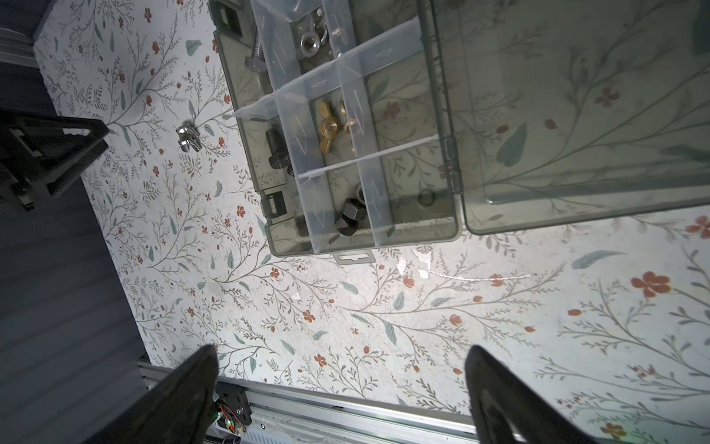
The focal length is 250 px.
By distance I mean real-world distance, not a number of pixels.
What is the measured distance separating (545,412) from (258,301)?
0.374 m

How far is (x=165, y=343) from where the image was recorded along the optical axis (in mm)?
535

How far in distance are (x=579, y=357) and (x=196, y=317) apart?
0.545 meters

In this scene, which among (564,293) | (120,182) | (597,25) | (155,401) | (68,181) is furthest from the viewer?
(120,182)

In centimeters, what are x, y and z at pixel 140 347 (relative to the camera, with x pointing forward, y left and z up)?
(64.1, 57.0, -31.2)

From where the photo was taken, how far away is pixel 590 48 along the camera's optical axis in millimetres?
179

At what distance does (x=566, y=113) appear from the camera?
0.192 metres

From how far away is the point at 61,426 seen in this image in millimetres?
505

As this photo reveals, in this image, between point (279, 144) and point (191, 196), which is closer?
point (279, 144)

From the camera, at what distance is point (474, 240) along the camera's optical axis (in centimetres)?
23.9

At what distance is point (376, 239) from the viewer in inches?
8.51

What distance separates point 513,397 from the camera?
0.077 m

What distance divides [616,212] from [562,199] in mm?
33

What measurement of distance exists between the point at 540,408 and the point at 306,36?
292mm

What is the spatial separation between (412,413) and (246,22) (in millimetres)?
472

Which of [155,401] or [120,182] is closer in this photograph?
[155,401]

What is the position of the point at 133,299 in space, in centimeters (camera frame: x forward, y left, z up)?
(55.0, 50.8, -16.6)

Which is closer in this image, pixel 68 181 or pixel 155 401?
pixel 155 401

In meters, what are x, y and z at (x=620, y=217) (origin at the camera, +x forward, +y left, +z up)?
(0.195, -0.195, 0.003)

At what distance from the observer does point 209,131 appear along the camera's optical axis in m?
0.340

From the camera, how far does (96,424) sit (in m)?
0.552

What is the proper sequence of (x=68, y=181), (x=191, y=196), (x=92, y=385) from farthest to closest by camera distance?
(x=92, y=385) > (x=191, y=196) > (x=68, y=181)

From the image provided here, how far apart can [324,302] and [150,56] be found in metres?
0.422
